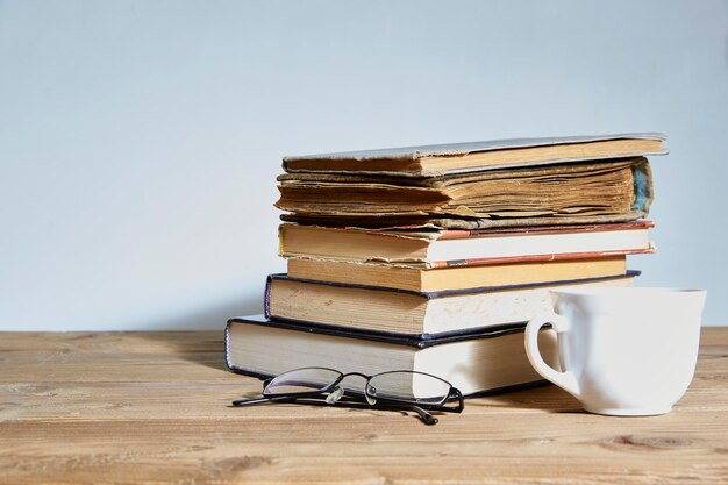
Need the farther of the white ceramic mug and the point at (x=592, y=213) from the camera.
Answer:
Looks like the point at (x=592, y=213).
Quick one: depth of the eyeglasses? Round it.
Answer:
It's about 1.02 m away.
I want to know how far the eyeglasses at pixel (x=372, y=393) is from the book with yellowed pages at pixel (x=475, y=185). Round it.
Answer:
Somewhere around 0.16 m.
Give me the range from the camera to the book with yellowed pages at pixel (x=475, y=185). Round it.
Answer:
Estimated at 1.05 m.
